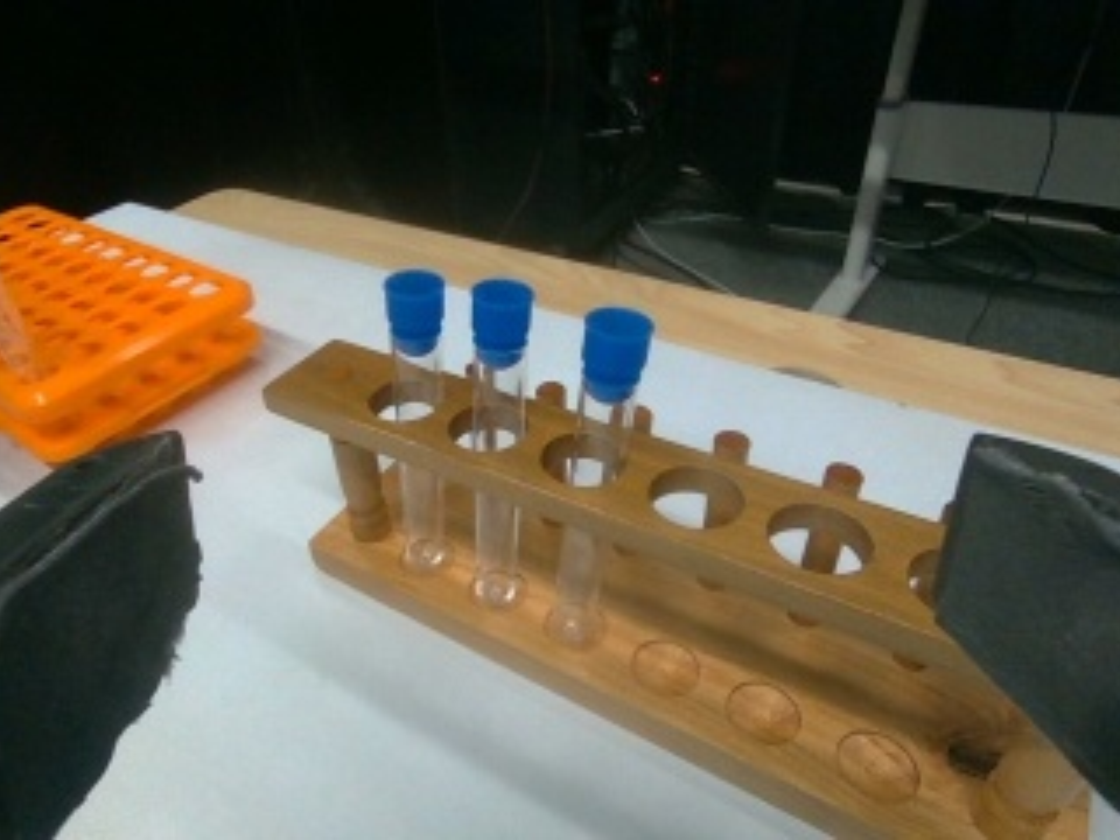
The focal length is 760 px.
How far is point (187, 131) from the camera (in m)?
1.42
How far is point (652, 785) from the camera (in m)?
0.22
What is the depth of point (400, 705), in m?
0.24
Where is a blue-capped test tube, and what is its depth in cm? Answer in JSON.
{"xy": [617, 327], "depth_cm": 17.6}
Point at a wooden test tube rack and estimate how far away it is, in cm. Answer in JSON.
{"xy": [771, 663], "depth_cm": 22.7}
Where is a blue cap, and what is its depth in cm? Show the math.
Location: (498, 295)
Opposite edges: (504, 278), (504, 365)
Size in the image = 365 - 278 = 87 px
True size ~ 2.3 cm
Depth = focal length * true size / size in the image = 760 * 2.3 / 87 = 20.1 cm
